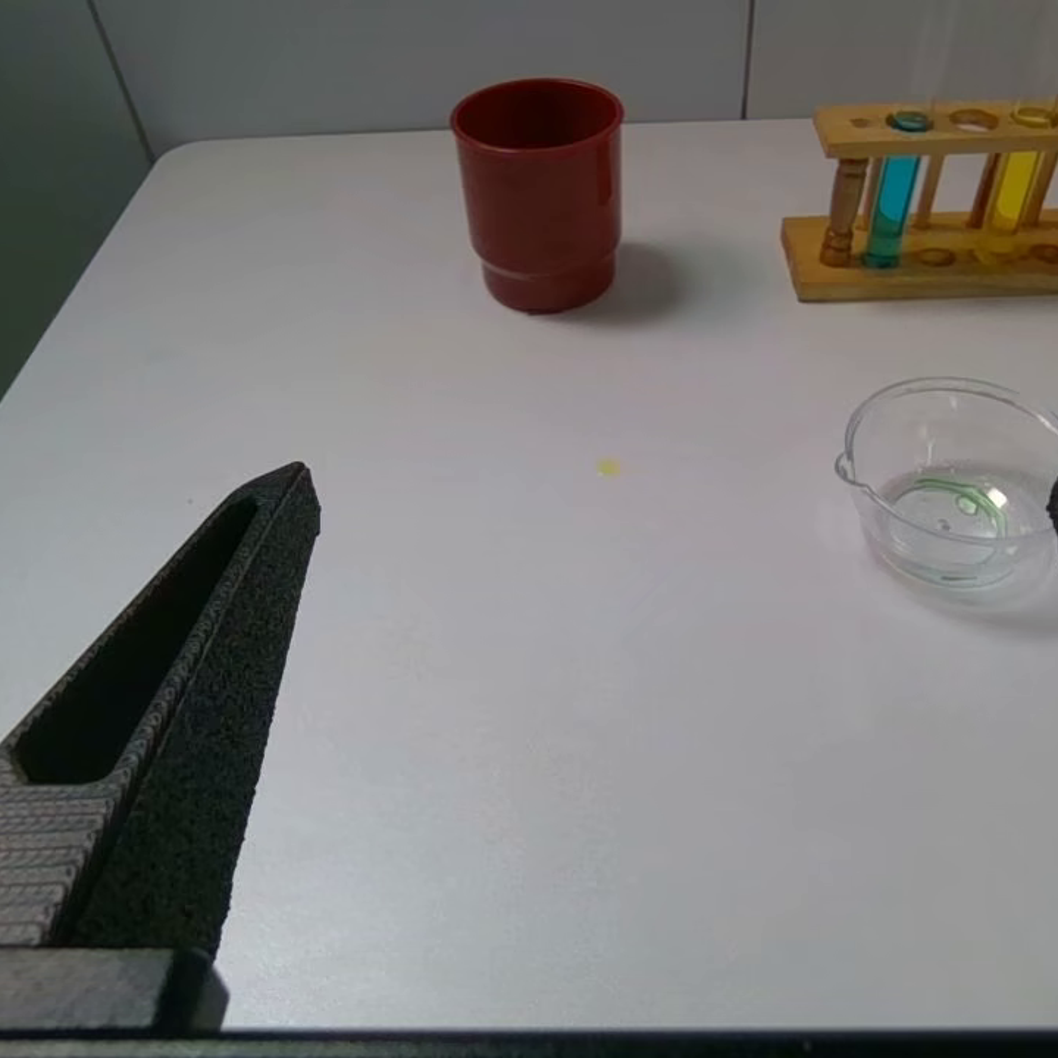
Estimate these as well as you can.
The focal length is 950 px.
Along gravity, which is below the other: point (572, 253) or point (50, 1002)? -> Point (572, 253) is lower.
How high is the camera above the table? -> The camera is at 28.4 cm.
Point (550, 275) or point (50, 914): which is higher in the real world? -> It's point (50, 914).
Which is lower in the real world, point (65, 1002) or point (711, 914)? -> It's point (711, 914).
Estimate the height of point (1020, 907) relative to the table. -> Its height is 0.0 cm.
